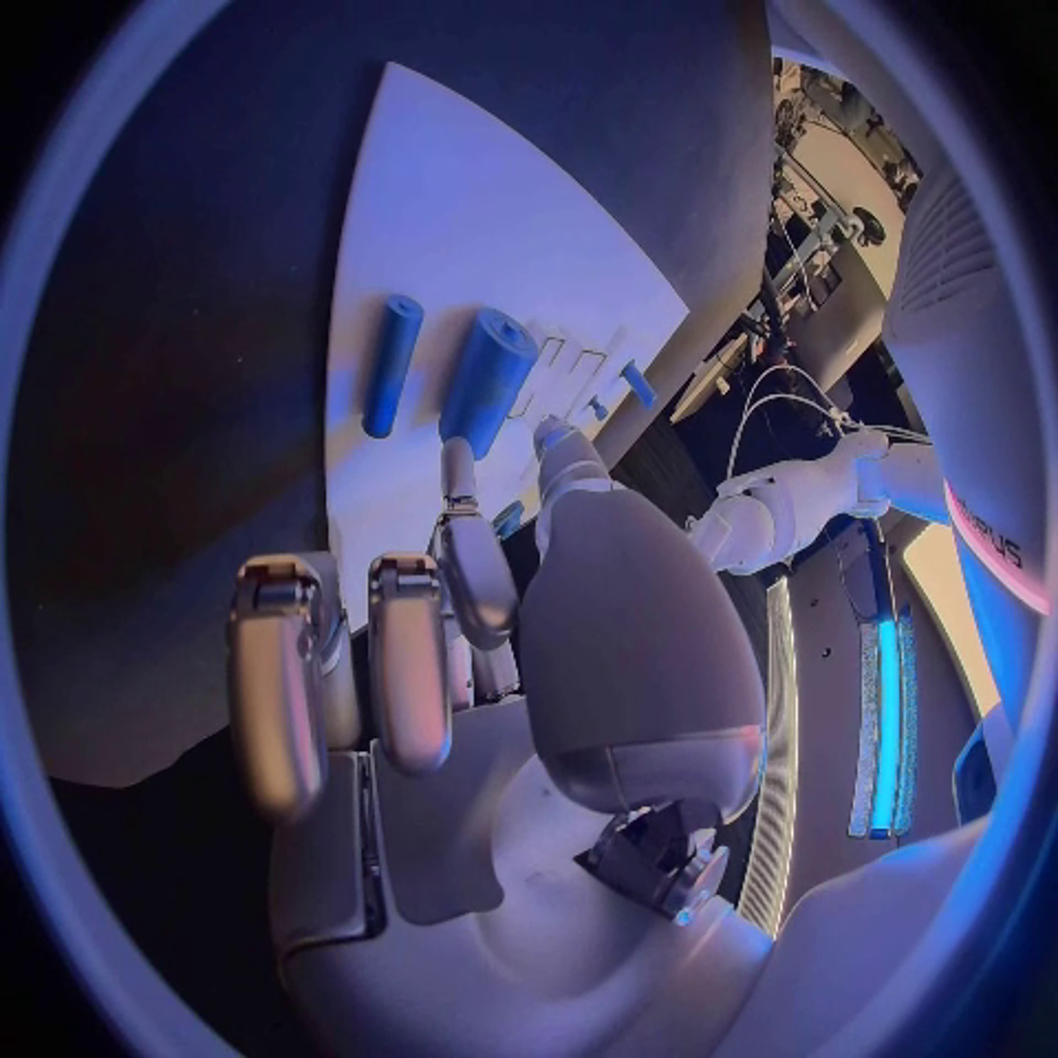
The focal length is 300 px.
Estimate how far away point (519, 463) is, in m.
0.315
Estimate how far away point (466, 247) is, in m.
0.098
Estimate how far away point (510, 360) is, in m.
0.122
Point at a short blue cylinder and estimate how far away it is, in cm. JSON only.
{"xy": [402, 318], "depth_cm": 8.8}
